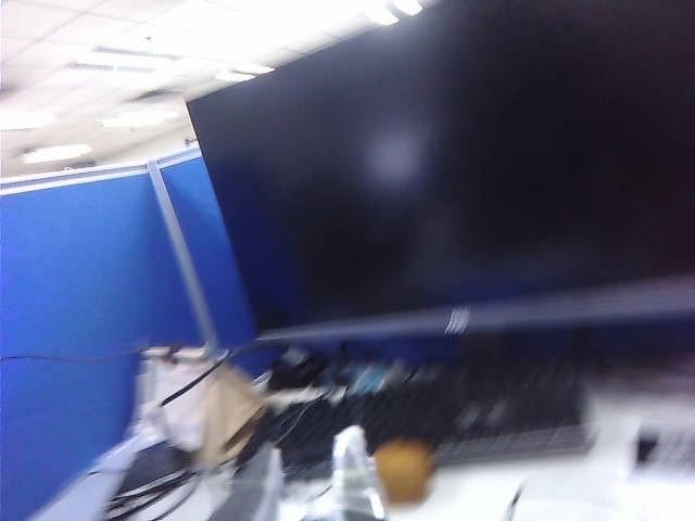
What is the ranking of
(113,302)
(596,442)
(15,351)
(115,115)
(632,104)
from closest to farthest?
1. (632,104)
2. (596,442)
3. (15,351)
4. (113,302)
5. (115,115)

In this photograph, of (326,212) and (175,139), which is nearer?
(326,212)

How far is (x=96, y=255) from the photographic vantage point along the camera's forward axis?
0.791 m

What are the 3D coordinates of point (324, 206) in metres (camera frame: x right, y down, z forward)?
(-0.037, -0.066, 0.624)

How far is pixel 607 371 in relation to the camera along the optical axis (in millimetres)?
680

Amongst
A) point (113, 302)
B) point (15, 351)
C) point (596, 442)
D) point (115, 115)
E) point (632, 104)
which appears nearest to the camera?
point (632, 104)

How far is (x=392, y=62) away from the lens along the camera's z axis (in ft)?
1.771

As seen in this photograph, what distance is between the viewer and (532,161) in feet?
1.677

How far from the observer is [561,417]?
54.0cm

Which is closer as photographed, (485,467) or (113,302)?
(485,467)

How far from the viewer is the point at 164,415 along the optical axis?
27.83 inches

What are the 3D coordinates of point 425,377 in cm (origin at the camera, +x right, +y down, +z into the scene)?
(10.0, 16.6, 69.5)

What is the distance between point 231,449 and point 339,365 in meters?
0.204

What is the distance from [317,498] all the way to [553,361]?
337mm

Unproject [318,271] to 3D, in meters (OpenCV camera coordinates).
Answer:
(-0.047, 0.017, 0.656)

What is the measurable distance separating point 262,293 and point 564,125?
1.445ft

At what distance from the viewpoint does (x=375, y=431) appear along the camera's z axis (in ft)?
1.998

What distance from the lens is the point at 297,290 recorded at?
680 millimetres

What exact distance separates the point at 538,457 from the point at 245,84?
55.7 centimetres

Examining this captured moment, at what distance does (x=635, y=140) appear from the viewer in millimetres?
472

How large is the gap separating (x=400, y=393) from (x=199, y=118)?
45.7 cm

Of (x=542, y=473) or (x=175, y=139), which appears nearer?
(x=542, y=473)

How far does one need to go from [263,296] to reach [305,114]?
0.863 feet
